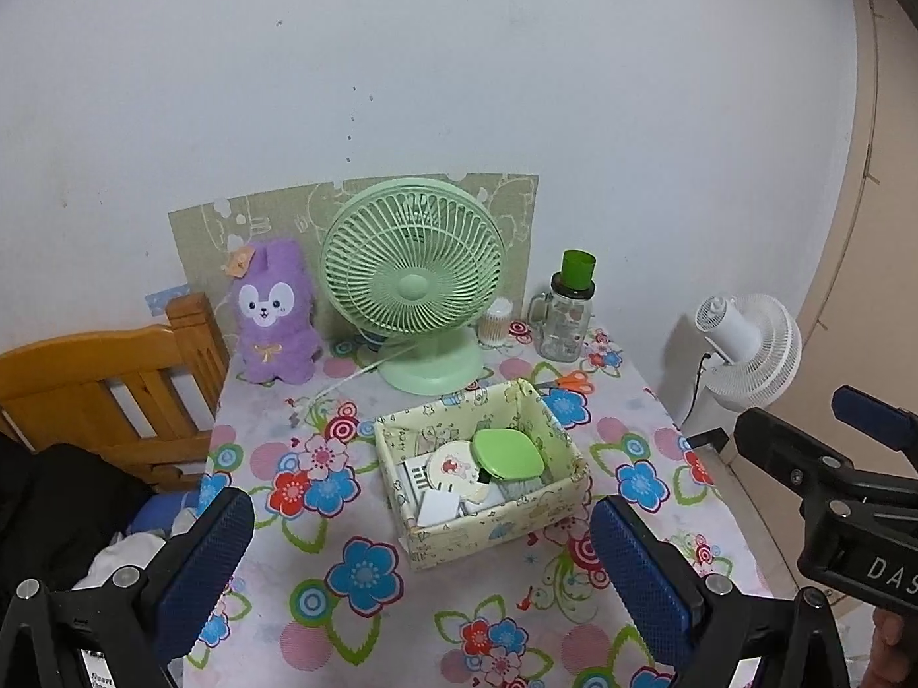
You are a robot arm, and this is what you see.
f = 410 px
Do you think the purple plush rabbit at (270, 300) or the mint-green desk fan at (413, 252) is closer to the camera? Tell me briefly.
That would be the mint-green desk fan.

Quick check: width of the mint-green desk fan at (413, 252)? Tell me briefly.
Approximately 0.207 metres.

